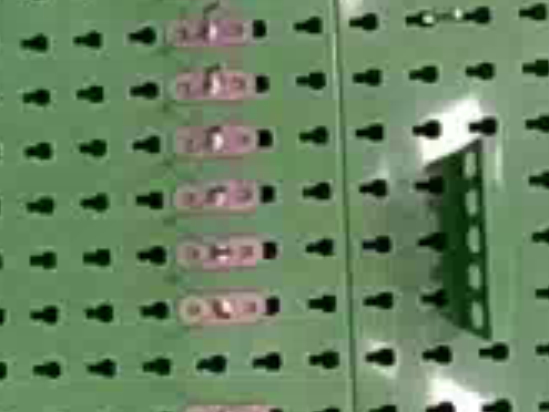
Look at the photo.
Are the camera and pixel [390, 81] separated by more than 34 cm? Yes.
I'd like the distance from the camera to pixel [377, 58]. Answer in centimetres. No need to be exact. Approx. 66 cm.
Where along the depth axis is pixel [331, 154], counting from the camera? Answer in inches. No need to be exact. Approx. 26 in.
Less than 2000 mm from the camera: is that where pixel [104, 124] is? Yes.
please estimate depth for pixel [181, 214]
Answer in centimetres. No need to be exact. Approx. 65 cm.
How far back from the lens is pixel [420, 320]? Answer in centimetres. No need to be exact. Approx. 65 cm.
